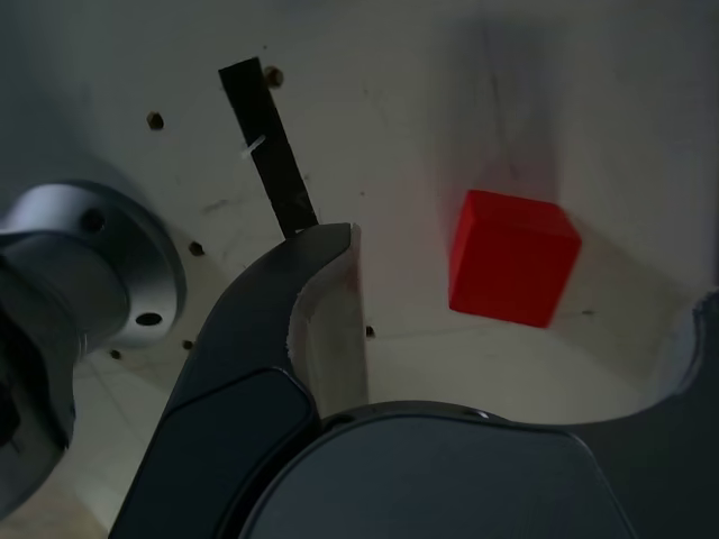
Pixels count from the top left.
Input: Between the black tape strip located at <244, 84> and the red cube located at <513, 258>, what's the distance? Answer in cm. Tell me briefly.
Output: Roughly 13.6cm in a straight line.
